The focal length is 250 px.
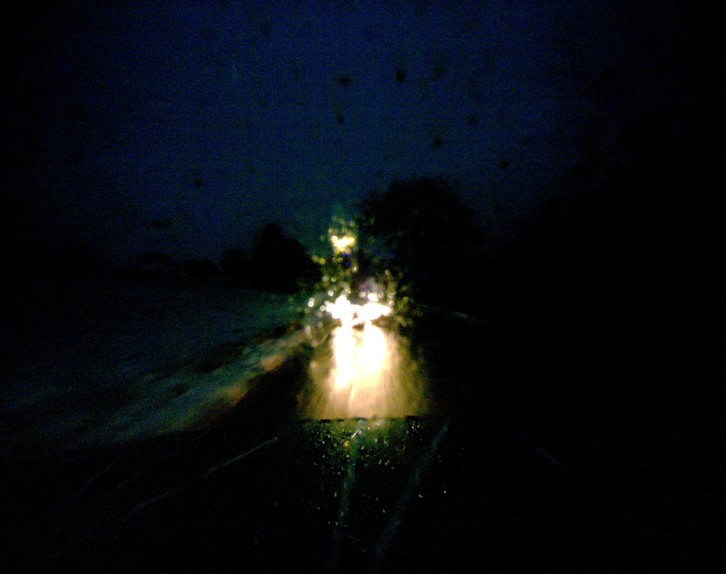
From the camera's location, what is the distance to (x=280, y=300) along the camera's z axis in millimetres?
32974

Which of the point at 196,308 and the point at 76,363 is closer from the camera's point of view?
the point at 76,363

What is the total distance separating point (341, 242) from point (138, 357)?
67.4 feet

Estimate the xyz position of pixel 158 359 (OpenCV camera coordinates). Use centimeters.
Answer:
(-533, 179, 659)

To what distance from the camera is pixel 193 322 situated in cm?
1256

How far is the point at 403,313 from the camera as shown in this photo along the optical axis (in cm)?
1671

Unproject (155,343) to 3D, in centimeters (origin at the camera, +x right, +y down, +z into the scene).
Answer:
(-671, 171, 818)

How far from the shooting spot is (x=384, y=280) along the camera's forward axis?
73512 millimetres

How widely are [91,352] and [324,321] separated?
7.88 metres

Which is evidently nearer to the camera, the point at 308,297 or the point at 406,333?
the point at 406,333

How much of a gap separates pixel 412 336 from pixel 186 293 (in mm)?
33401

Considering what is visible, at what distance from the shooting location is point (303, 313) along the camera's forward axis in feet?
64.6

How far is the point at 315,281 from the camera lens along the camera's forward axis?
77726mm

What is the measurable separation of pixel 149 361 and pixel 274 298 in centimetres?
2999

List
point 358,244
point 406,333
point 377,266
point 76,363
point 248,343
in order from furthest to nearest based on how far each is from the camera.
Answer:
point 377,266, point 358,244, point 406,333, point 248,343, point 76,363

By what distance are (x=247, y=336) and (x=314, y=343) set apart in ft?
13.4

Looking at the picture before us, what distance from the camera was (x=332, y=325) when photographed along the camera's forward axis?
11.5 meters

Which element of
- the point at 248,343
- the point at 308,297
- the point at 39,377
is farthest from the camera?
the point at 308,297

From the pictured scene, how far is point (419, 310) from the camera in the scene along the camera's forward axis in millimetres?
19232

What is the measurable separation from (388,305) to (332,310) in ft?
21.3

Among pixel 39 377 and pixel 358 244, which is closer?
pixel 39 377

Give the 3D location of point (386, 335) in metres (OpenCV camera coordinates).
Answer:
(0.78, 1.56, 8.84)

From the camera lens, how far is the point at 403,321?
12.6 meters
